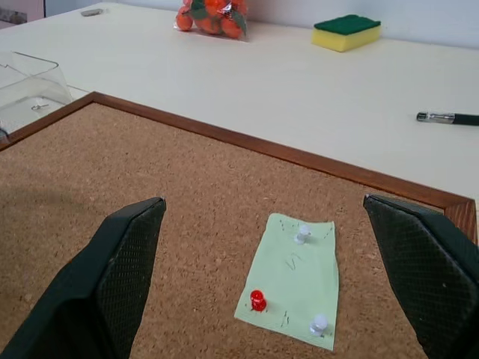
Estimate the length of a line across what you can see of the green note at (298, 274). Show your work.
Real size ~ 4.9 cm
Edges: (253, 259), (338, 288)
Size in the image = sqrt((338 - 253)**2 + (288 - 259)**2) = 90 px
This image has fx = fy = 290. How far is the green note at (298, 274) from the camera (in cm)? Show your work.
Depth = focal length * real size / size in the image = 290 * 4.9 / 90 = 15.8 cm
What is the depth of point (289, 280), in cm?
16.2
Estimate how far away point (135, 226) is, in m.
0.073
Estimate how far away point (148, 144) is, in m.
0.267
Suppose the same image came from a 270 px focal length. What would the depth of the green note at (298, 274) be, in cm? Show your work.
Depth = focal length * real size / size in the image = 270 * 4.9 / 90 = 14.7 cm
